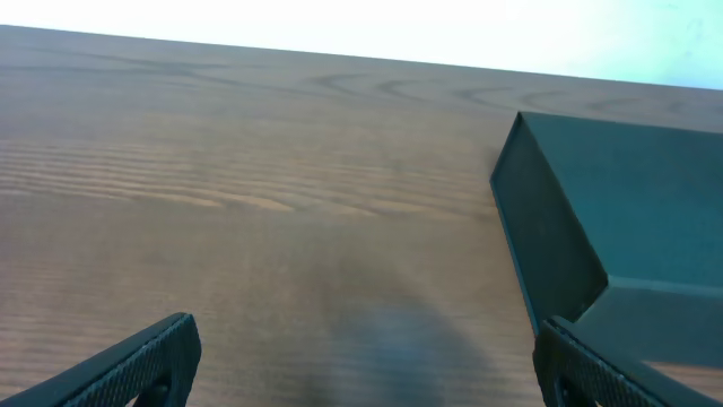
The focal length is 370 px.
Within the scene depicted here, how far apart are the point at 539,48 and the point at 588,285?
0.519 m

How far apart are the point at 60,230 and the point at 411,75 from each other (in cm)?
46.1

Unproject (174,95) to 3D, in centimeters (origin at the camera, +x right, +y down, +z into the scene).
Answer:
(-23.3, -13.3, 44.6)

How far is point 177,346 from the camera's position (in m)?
0.086

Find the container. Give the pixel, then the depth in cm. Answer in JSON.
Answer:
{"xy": [644, 193], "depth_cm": 24.5}

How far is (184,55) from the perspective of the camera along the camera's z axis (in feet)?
1.741

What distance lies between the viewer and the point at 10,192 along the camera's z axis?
12.04 inches

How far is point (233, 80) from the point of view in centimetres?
48.7

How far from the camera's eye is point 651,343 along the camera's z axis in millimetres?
232

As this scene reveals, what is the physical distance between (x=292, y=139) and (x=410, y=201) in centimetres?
15.1

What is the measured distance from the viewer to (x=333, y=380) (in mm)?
221

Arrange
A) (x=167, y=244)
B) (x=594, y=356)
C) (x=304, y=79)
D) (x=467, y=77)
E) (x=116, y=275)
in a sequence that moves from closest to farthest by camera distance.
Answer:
1. (x=594, y=356)
2. (x=116, y=275)
3. (x=167, y=244)
4. (x=304, y=79)
5. (x=467, y=77)

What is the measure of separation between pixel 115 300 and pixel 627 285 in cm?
31.2

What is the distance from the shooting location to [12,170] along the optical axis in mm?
326

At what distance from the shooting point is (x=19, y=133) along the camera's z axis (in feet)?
1.196

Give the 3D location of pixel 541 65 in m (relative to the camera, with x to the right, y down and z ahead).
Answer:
(0.297, -0.234, 0.613)

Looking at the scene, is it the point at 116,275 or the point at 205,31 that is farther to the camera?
the point at 205,31

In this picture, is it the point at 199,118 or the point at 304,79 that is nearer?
the point at 199,118
